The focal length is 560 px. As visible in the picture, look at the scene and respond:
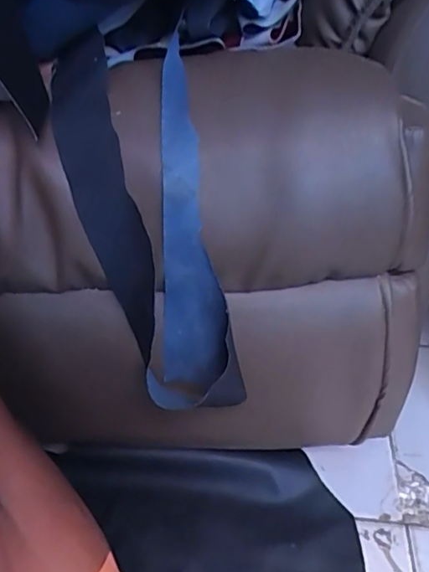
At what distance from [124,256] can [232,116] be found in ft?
0.494

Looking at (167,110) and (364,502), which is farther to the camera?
(364,502)

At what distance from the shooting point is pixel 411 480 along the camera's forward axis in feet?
2.109

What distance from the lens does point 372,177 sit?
1.360ft

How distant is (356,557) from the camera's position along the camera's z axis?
0.570m

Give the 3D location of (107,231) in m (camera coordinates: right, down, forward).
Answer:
(-0.090, -0.046, 0.469)

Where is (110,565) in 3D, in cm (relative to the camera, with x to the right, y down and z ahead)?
(-6.7, 18.1, 35.7)

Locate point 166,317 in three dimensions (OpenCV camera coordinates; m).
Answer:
(-0.042, 0.028, 0.487)

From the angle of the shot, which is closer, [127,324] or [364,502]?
[127,324]

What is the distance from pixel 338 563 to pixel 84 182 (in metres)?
0.448

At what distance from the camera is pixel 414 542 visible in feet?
1.902

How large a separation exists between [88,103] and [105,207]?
8.7 cm

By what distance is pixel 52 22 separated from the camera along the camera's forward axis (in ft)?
1.517

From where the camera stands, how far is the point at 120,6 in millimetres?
458

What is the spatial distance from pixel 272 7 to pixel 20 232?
0.991 ft

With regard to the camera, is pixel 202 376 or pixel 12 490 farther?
pixel 202 376

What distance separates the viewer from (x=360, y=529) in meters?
0.591

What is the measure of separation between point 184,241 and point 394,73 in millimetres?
229

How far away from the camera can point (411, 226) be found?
1.449ft

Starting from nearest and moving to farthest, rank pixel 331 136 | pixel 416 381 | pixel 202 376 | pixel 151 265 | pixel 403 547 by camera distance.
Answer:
pixel 331 136
pixel 151 265
pixel 202 376
pixel 403 547
pixel 416 381

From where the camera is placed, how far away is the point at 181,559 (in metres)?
0.570

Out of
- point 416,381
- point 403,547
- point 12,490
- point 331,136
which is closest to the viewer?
point 12,490

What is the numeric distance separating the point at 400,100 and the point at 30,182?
31.4cm
